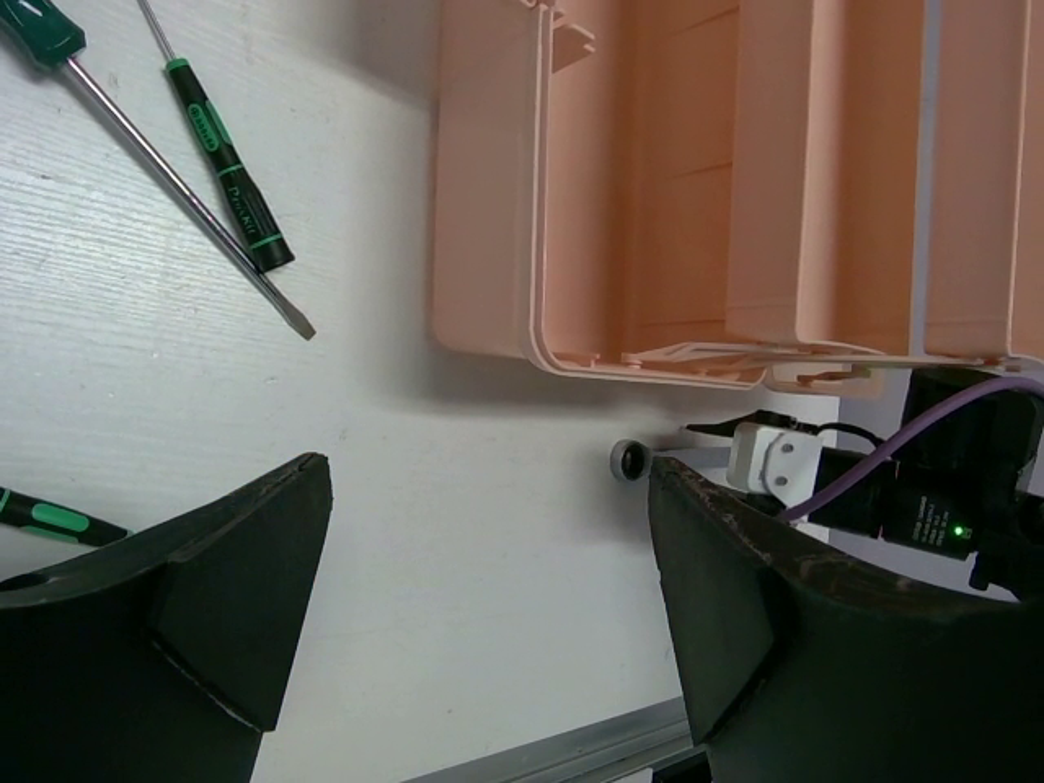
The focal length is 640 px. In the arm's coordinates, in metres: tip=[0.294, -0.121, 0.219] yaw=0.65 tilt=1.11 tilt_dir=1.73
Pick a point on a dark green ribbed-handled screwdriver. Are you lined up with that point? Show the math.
Dark green ribbed-handled screwdriver: pixel (49, 521)
Spot straight below the gripper: (199, 440)
Offset right in the picture ~ -0.059 m
Offset up in the picture ~ -0.030 m
Picture right, in the arm's axes = (cos(yaw), sin(yaw)) = (cos(0.65), sin(0.65)) = (0.796, 0.605)
Picture up, in the arm's axes = (-sin(yaw), cos(yaw)) = (-0.605, 0.796)
Move = offset right * picture right + offset up * picture up = -0.059 * (0.796, 0.605) + (-0.030) * (-0.605, 0.796) = (-0.029, -0.060) m
Goal = tip + move = (0.294, -0.121) + (-0.029, -0.060) = (0.265, -0.181) m
Length of the move = sqrt((-0.029)**2 + (-0.060)**2) = 0.067 m
Lined up (within 0.02 m)? 0.067 >= 0.02, so no
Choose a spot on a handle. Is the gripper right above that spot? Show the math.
Handle: pixel (44, 31)
Spot straight below the gripper: (199, 440)
Offset right in the picture ~ -0.066 m
Offset up in the picture ~ 0.157 m
Picture right, in the arm's axes = (cos(yaw), sin(yaw)) = (cos(0.65), sin(0.65)) = (0.796, 0.605)
Picture up, in the arm's axes = (-sin(yaw), cos(yaw)) = (-0.605, 0.796)
Move = offset right * picture right + offset up * picture up = -0.066 * (0.796, 0.605) + 0.157 * (-0.605, 0.796) = (-0.148, 0.085) m
Goal = tip + move = (0.294, -0.121) + (-0.148, 0.085) = (0.146, -0.036) m
Length of the move = sqrt((-0.148)**2 + 0.085**2) = 0.171 m
Lined up (within 0.02 m)? 0.171 >= 0.02, so no
